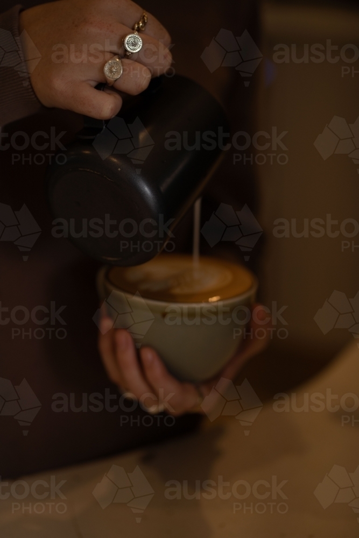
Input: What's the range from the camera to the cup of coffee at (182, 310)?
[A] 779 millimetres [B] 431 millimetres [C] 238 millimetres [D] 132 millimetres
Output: [B]
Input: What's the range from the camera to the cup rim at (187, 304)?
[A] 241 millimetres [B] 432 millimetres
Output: [B]
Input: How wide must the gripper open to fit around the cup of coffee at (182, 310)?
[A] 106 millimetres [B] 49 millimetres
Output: [A]
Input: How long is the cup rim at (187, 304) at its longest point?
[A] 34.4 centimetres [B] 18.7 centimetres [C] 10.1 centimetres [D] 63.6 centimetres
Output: [C]
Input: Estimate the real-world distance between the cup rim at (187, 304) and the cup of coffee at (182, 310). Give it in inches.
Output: 0.2 inches
